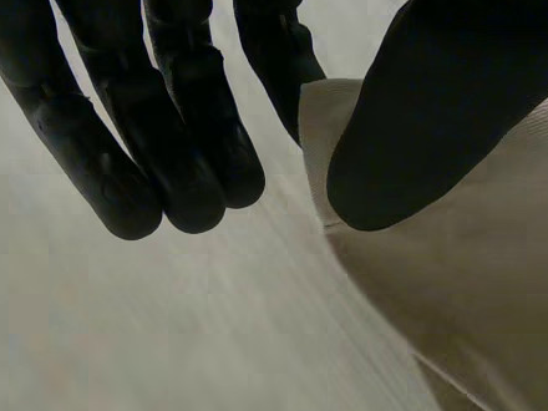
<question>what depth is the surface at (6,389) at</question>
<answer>21.4 inches</answer>
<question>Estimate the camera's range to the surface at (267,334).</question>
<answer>23.4 inches</answer>
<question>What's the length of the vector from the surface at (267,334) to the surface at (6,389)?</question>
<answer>12.4 inches</answer>
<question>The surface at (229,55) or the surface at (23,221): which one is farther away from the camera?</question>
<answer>the surface at (229,55)</answer>
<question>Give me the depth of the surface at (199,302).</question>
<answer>23.4 inches</answer>
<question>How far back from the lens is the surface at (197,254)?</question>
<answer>24.1 inches</answer>
